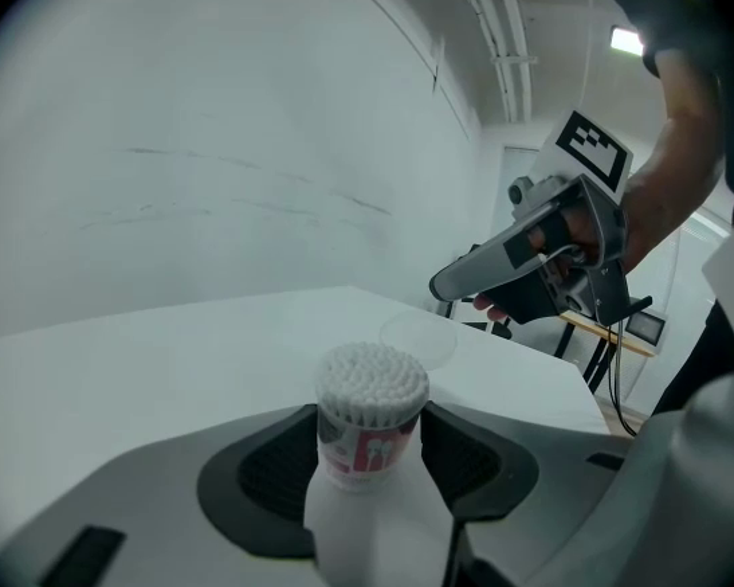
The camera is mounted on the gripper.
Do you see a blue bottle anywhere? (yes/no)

No

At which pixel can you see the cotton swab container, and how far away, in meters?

(371, 404), 0.06 meters

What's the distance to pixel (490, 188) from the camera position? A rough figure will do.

~1.99 meters

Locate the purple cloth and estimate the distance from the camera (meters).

I can't spot any purple cloth.

